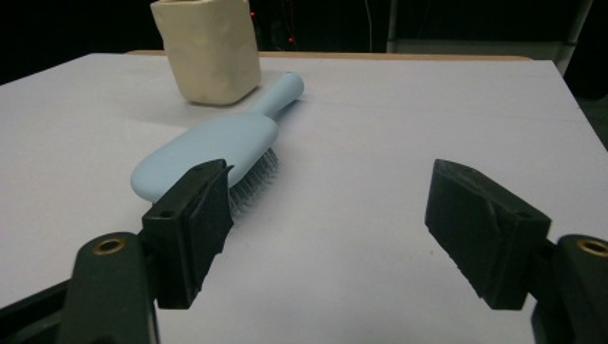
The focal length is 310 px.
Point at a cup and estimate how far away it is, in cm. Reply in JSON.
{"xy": [208, 48], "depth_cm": 30.4}
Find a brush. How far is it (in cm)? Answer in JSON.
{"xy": [215, 148], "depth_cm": 19.7}
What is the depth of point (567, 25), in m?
1.29
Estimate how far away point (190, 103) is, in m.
0.37
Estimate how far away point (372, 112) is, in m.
0.30
